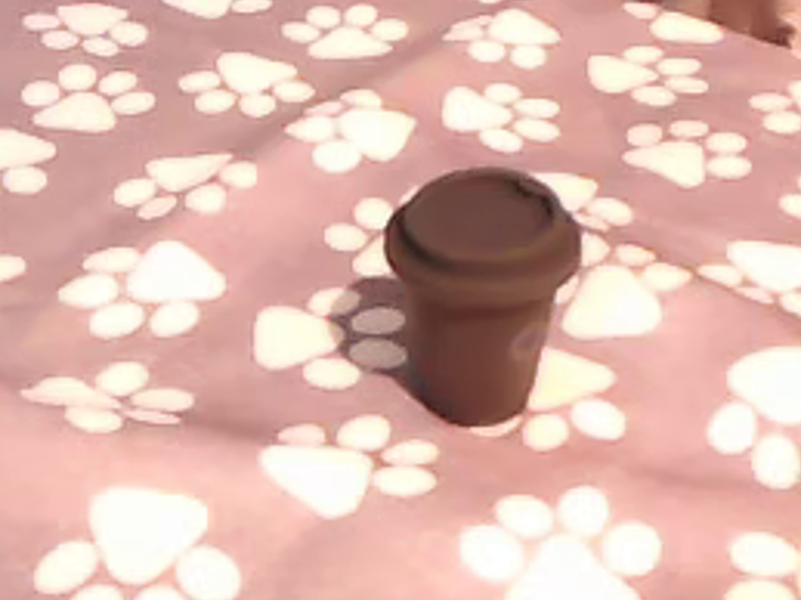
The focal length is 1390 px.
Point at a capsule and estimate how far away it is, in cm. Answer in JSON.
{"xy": [484, 295], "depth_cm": 23.9}
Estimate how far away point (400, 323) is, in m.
0.29
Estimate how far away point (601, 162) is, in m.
0.34
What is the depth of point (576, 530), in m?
0.24
